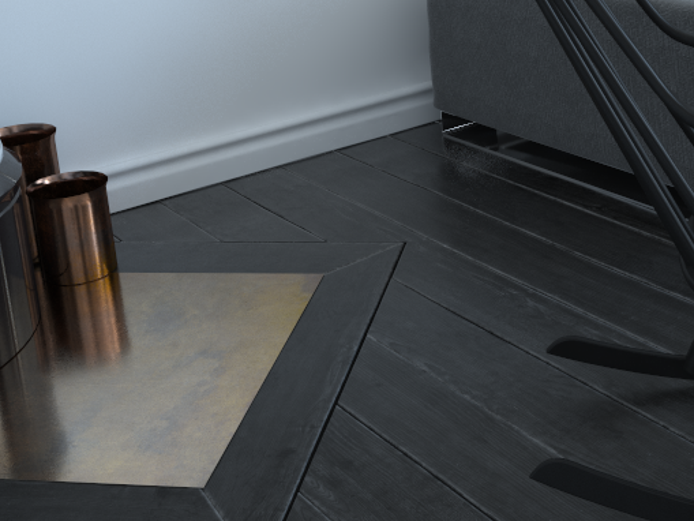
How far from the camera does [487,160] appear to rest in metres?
3.08

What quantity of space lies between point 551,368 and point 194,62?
1346 mm

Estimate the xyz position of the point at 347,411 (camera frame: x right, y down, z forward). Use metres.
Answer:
(0.00, 0.24, 2.03)

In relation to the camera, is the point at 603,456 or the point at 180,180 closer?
the point at 603,456

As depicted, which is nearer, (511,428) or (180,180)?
(511,428)

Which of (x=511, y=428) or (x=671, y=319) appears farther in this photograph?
(x=671, y=319)

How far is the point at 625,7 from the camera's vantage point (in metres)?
2.52

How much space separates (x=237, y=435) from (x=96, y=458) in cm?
22

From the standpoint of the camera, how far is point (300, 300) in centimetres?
242

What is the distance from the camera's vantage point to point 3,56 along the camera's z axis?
273 cm

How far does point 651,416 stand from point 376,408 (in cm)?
44

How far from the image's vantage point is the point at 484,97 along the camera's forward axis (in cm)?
305

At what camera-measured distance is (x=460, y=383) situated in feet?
6.80

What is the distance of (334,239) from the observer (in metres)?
2.70

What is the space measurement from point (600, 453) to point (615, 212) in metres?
0.96

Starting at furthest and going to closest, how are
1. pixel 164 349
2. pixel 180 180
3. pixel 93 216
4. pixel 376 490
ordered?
1. pixel 180 180
2. pixel 93 216
3. pixel 164 349
4. pixel 376 490

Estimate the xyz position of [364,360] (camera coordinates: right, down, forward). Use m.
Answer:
(0.03, 0.17, 2.18)

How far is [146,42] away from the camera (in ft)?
9.53

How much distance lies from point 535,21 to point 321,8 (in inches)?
24.9

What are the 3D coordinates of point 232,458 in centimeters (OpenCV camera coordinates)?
(-18, 30, 193)

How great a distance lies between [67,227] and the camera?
254cm

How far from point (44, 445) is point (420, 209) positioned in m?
1.11

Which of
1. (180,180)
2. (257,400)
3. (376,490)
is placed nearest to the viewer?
(376,490)
